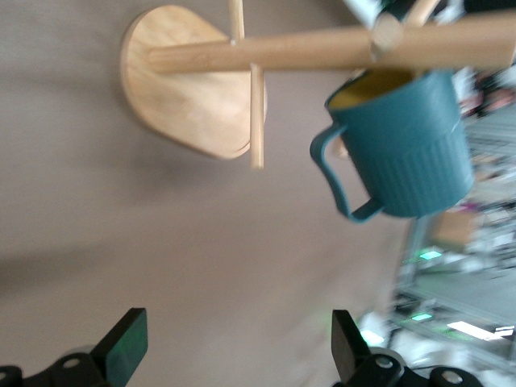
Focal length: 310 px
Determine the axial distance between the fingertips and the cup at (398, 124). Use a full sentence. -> Ignoring sideways offset, the cup at (398, 124) is ahead of the fingertips along the approach axis by 3.0 cm.
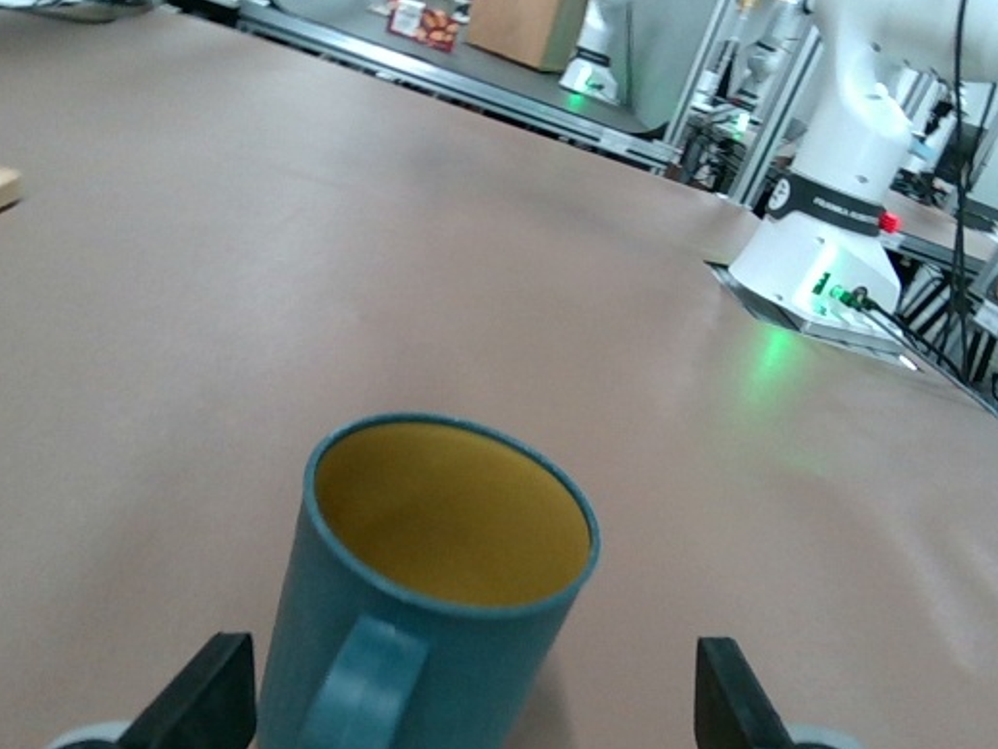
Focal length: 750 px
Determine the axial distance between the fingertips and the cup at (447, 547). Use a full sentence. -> Ignoring sideways offset, the cup at (447, 547) is ahead of the fingertips along the approach axis by 7.2 cm.
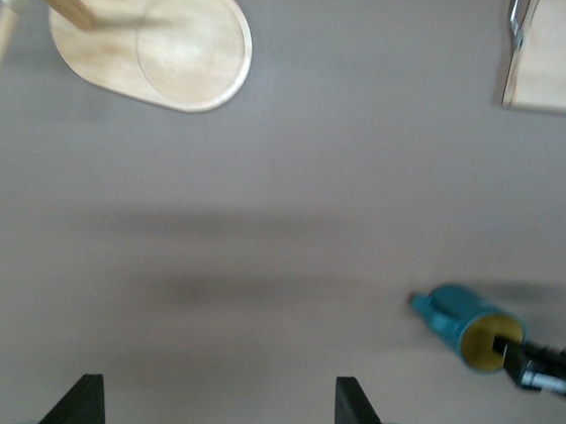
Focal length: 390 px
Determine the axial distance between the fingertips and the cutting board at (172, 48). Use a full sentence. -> Ignoring sideways offset, the cutting board at (172, 48) is ahead of the fingertips along the approach axis by 28.9 cm.
